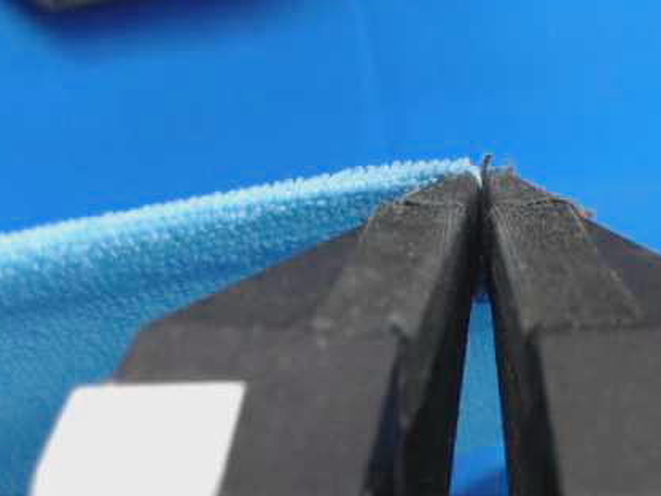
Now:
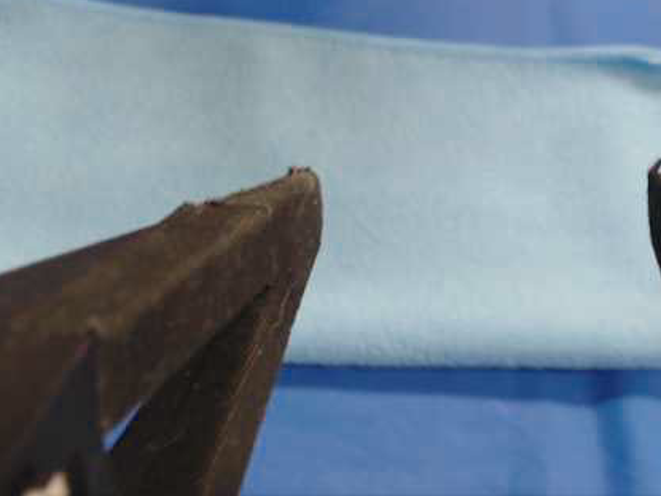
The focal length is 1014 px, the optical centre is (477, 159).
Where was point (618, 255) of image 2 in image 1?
out of view
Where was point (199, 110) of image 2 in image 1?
out of view
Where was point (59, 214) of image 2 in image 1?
out of view
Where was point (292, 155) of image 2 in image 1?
out of view
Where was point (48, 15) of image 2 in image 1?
out of view
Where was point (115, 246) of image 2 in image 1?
on the gripper
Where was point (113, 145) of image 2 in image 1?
out of view
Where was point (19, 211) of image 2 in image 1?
out of view
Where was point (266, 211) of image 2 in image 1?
on the gripper
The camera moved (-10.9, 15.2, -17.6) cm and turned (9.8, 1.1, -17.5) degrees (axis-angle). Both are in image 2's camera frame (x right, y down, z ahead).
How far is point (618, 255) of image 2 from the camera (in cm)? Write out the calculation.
In image 1: out of view, so can't triangulate
Depth by eye ≈ 36.2 cm
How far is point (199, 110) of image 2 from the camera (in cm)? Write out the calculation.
In image 1: out of view, so can't triangulate
Depth by eye ≈ 38.1 cm
